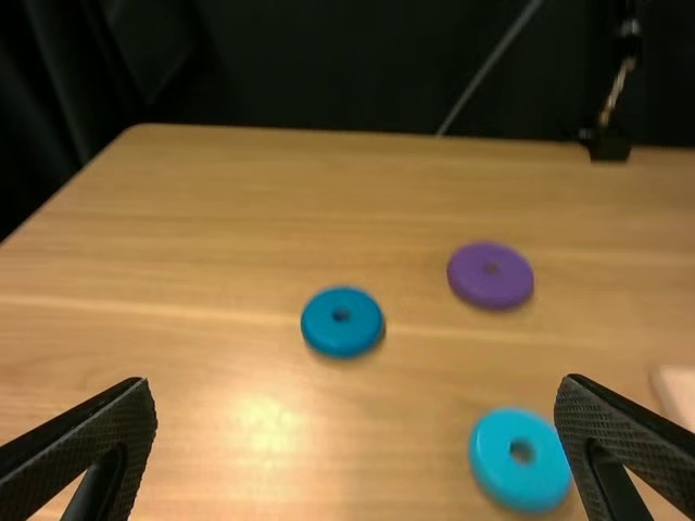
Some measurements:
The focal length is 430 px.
- I'd like to know which is nearer the camera: pixel x=338, y=254 or pixel x=507, y=287. Reply in plain English.
- Checking pixel x=338, y=254 against pixel x=507, y=287, the one with less depth is pixel x=507, y=287.
- Along the viewing direction, how far away is pixel x=251, y=210? Reply in plain English.
- Looking through the camera, pixel x=251, y=210 is about 48.1 cm away.
- Say which is more distant from the camera: pixel x=379, y=123 or pixel x=231, y=380. Reply in plain English.
- Of pixel x=379, y=123 and pixel x=231, y=380, the camera is farther from pixel x=379, y=123.
- Now find how far pixel x=251, y=210 is from pixel x=428, y=304. Reply in plain English.
- The 3D distance between pixel x=428, y=304 and pixel x=251, y=210 comes to 23.0 cm.
- Tell me the distance from the camera to pixel x=428, y=304. Reply in plain English.
- From where the picture was taken, pixel x=428, y=304 is about 37.7 cm away.
